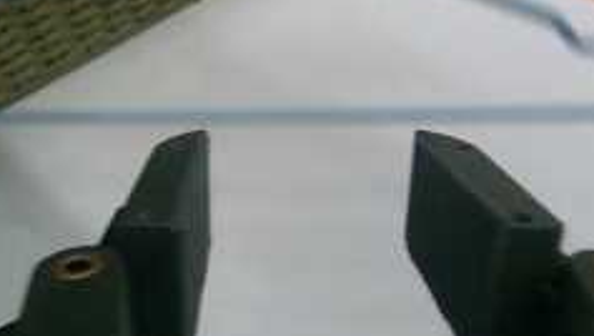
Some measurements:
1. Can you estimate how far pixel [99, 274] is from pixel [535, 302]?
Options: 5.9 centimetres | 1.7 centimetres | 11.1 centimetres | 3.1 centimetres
5.9 centimetres
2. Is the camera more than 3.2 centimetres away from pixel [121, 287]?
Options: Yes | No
Yes
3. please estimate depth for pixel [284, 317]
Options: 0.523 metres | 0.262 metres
0.262 metres
